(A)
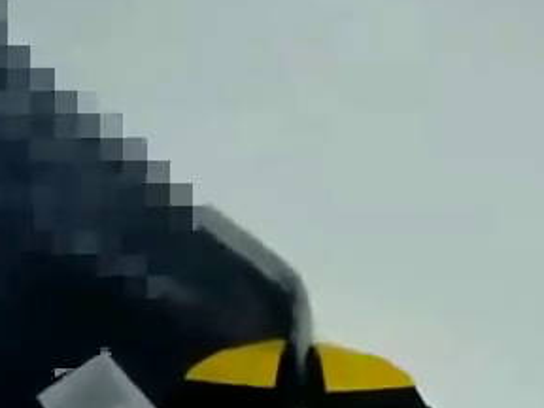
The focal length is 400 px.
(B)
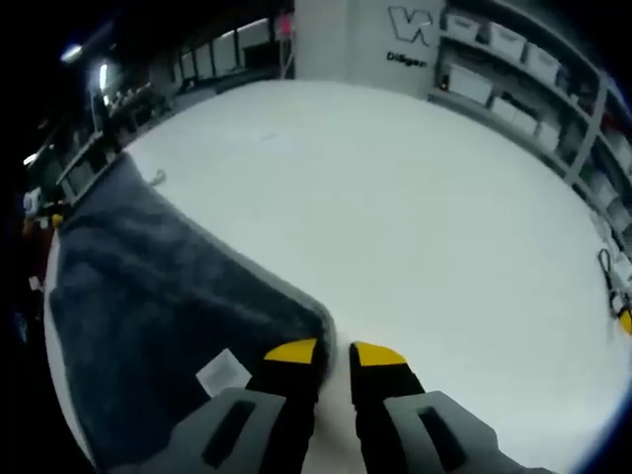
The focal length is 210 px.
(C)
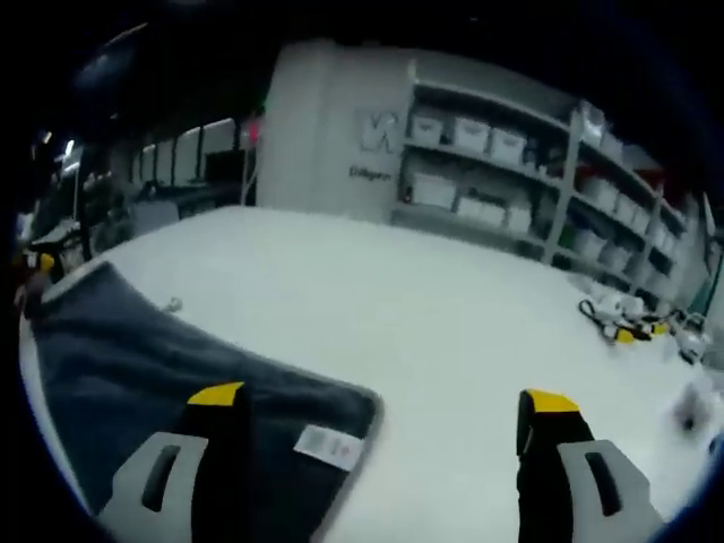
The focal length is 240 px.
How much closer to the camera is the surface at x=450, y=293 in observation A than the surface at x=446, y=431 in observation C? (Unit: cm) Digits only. 6.3
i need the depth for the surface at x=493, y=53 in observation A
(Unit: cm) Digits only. 19.7
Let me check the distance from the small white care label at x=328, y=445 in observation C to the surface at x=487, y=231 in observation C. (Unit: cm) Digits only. 260.8
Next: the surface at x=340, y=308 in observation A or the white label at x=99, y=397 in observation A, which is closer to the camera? white label at x=99, y=397 in observation A
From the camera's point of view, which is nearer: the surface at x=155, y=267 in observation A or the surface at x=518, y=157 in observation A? surface at x=155, y=267 in observation A
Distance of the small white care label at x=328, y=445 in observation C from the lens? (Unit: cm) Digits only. 16.7
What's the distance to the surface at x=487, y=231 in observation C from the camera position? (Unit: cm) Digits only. 236.3
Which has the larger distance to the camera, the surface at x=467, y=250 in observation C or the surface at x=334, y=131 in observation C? surface at x=334, y=131 in observation C
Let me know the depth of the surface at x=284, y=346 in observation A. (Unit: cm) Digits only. 10.5
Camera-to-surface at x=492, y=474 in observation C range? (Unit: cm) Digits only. 14.6
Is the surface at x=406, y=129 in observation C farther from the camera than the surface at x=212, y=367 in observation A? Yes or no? yes
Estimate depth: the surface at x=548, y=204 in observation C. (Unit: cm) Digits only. 209.2
